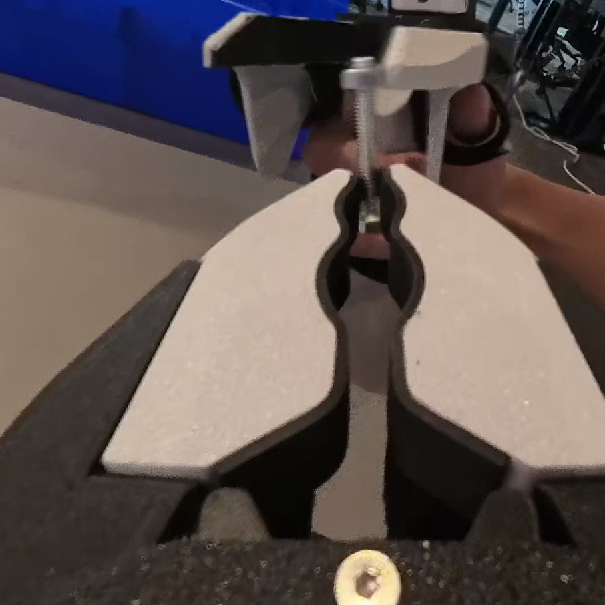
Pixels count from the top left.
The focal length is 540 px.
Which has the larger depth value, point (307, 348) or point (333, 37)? point (333, 37)
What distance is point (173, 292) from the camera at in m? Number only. 0.093
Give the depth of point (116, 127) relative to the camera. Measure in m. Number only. 0.373
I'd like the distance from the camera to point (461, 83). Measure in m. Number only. 0.151
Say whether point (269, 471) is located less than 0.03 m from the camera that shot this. no
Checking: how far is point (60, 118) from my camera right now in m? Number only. 0.363
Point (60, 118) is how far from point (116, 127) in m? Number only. 0.033
